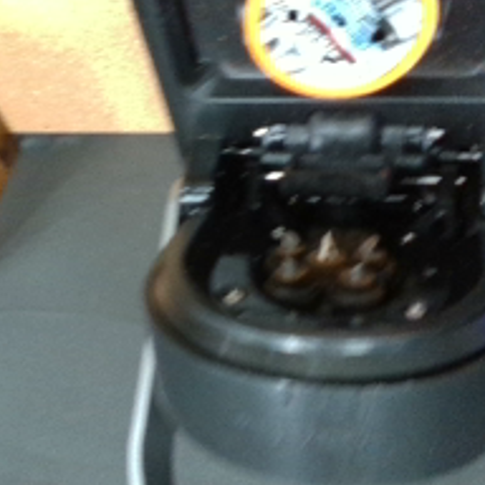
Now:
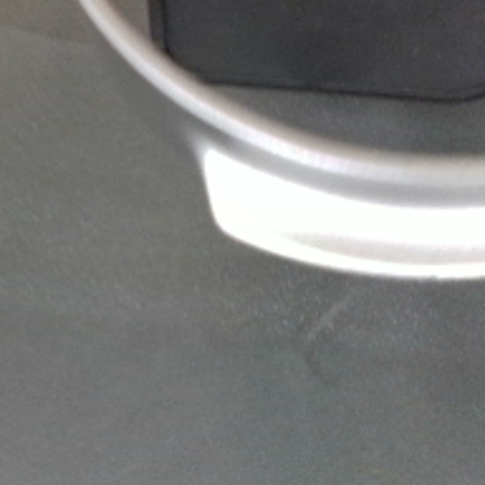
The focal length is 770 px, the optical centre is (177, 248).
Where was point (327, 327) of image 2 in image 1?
out of view
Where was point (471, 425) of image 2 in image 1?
out of view
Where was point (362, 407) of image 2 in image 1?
out of view
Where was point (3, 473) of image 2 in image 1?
out of view
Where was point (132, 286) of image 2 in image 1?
out of view
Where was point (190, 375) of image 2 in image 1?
out of view
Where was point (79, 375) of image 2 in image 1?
out of view
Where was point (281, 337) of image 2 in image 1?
out of view
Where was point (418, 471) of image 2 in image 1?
out of view
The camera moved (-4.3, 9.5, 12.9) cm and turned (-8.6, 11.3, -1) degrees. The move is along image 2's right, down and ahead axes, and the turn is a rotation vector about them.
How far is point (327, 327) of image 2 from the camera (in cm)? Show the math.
Same point in image 1: out of view, so can't triangulate
Estimated depth ≈ 32.3 cm
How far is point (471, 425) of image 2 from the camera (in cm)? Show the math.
Same point in image 1: out of view, so can't triangulate
Estimated depth ≈ 30.7 cm
